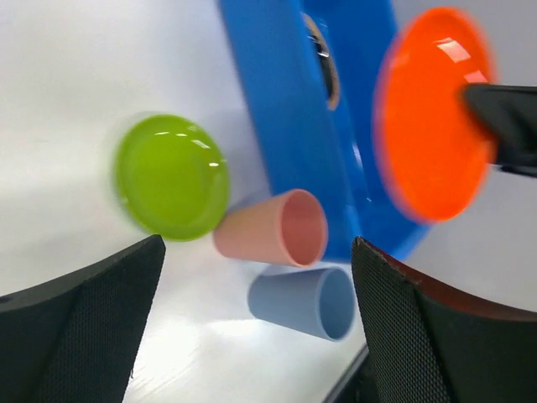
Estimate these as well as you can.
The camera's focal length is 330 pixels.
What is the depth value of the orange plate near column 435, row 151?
Approximately 25.5 centimeters.
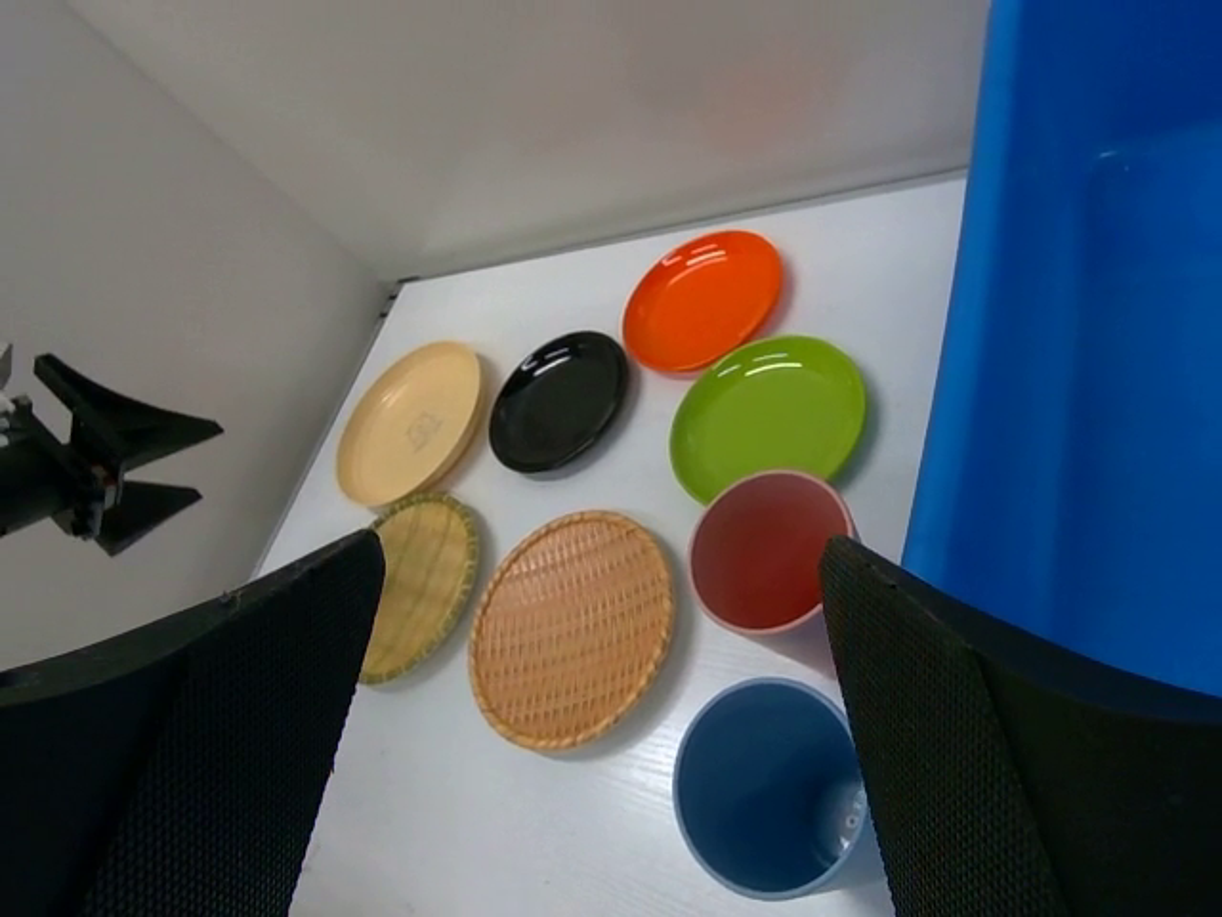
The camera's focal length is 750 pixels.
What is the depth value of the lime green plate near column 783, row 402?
Approximately 55.7 centimeters.
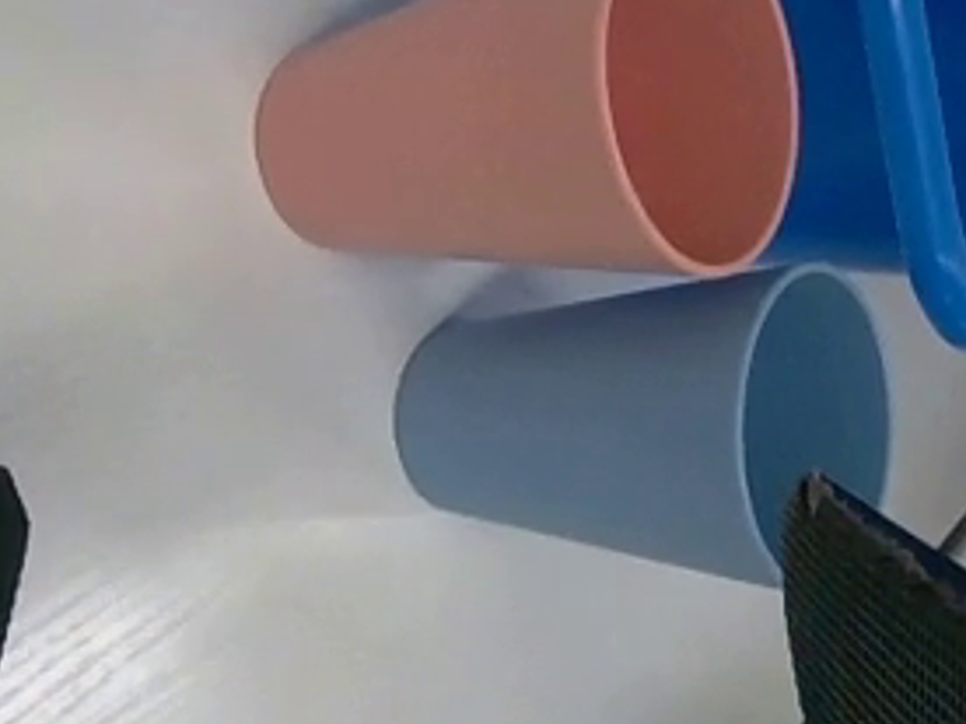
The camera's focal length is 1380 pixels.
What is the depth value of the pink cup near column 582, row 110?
Approximately 28.9 centimeters.
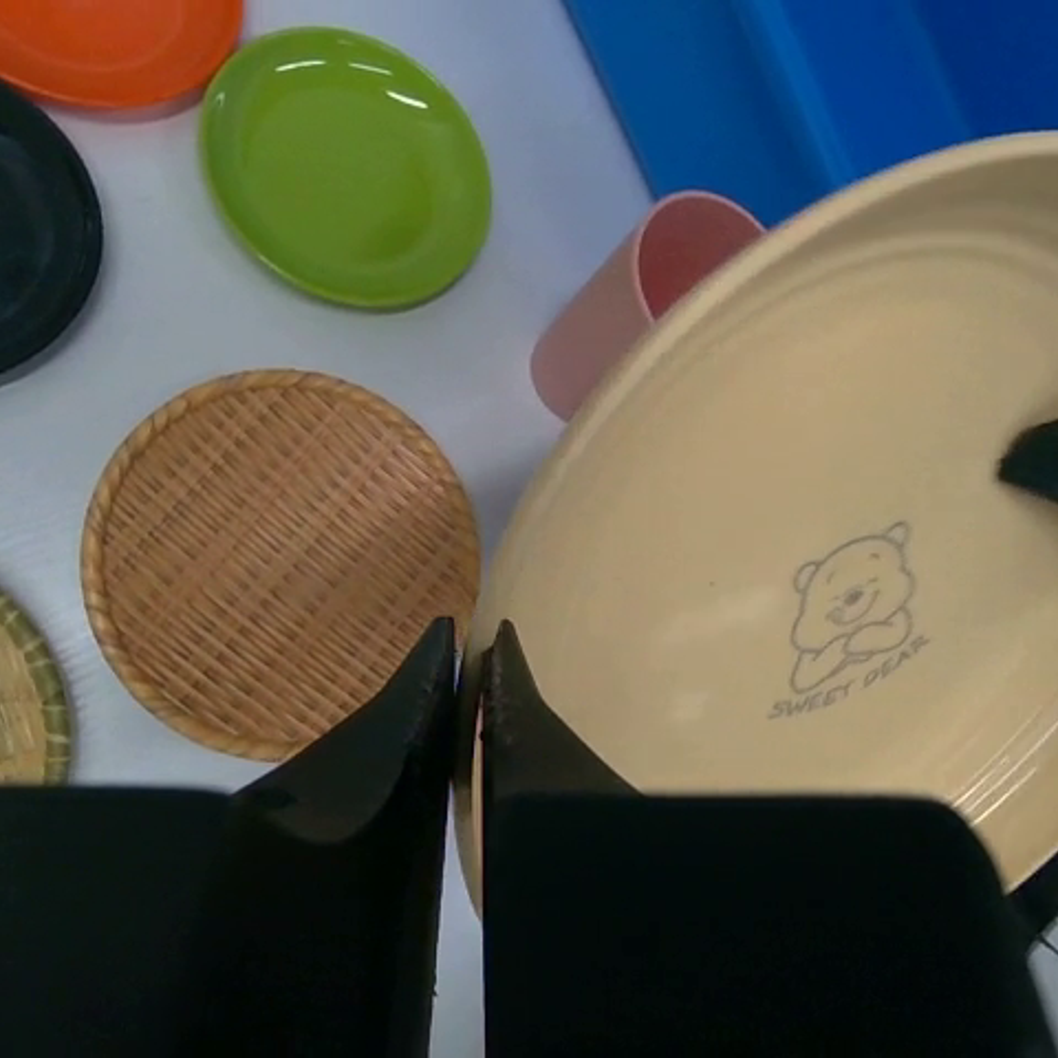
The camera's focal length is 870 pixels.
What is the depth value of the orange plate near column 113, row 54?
Approximately 40.6 centimeters.
